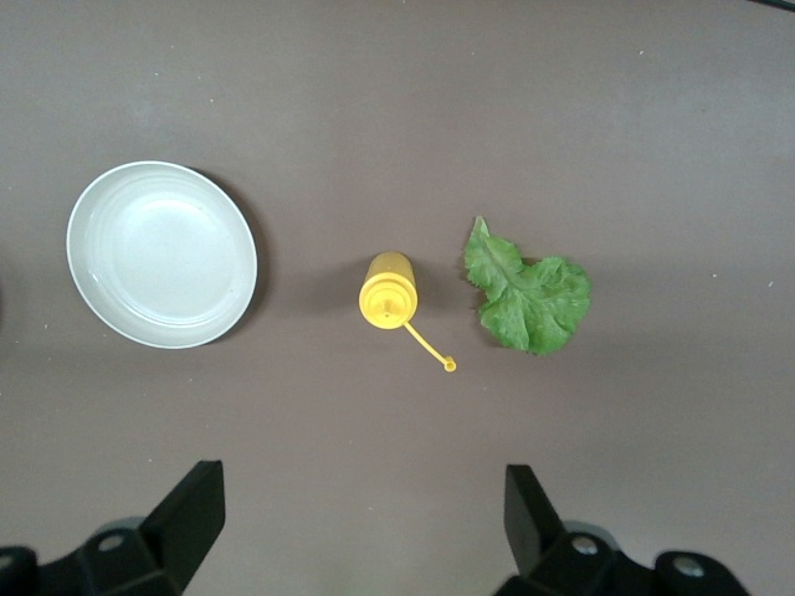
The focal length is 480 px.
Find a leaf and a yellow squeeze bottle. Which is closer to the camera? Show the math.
Leaf: pixel (534, 309), depth ≈ 52.9 cm
Yellow squeeze bottle: pixel (388, 297), depth ≈ 38.0 cm
Comparison: 38.0 < 52.9
Closer to the camera: yellow squeeze bottle
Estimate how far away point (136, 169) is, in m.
0.480
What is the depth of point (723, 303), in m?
0.537
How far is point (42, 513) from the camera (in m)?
0.606
